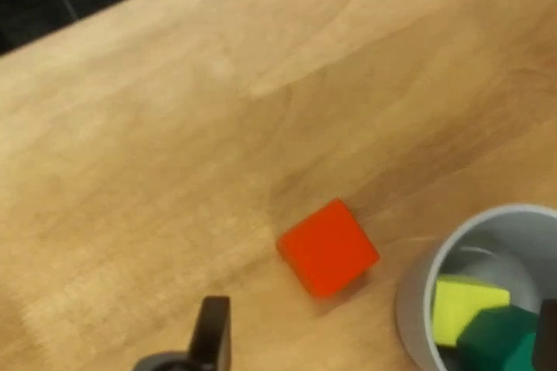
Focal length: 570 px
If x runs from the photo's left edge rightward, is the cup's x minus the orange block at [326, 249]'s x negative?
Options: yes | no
no
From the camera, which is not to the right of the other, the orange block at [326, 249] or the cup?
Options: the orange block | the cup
the orange block
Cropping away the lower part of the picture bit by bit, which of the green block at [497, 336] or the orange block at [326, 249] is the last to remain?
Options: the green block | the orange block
the orange block
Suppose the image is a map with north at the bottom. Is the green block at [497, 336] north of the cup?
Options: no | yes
yes
